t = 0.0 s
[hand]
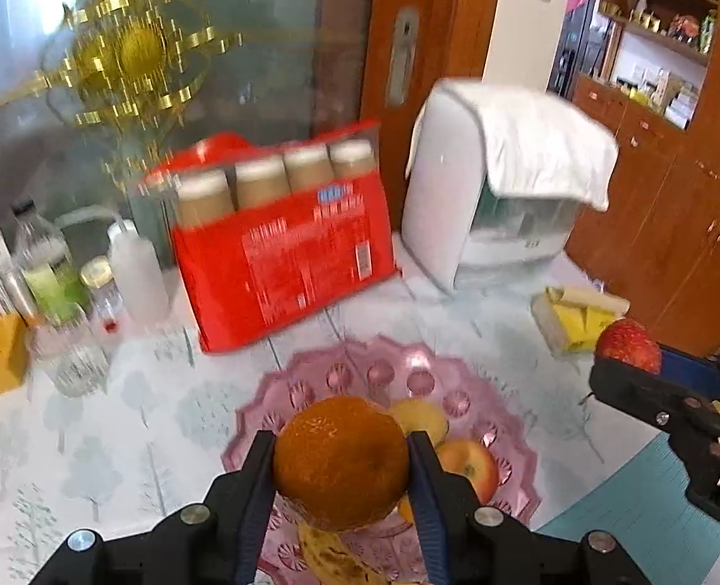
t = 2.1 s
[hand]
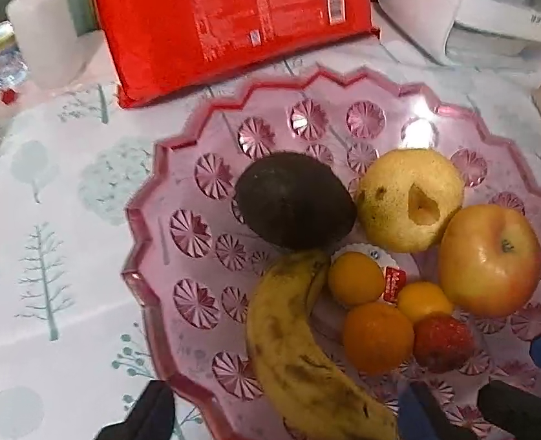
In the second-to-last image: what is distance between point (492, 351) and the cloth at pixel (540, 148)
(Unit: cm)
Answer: 27.3 cm
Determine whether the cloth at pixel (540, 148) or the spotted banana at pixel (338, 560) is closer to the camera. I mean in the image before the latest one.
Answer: the spotted banana
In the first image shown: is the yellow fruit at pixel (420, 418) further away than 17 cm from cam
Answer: yes
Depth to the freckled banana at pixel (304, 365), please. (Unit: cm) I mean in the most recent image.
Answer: 16.2 cm
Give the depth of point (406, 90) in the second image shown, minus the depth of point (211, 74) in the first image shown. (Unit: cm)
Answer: -14.7 cm
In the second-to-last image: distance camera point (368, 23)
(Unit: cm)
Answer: 44.8 cm
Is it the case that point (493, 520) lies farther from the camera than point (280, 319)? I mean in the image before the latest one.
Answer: no
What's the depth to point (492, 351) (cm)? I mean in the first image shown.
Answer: 49.9 cm
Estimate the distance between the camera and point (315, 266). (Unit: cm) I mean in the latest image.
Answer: 23.0 cm
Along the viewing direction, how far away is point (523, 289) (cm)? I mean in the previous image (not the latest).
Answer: 61.0 cm
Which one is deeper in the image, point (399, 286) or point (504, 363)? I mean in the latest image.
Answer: point (399, 286)
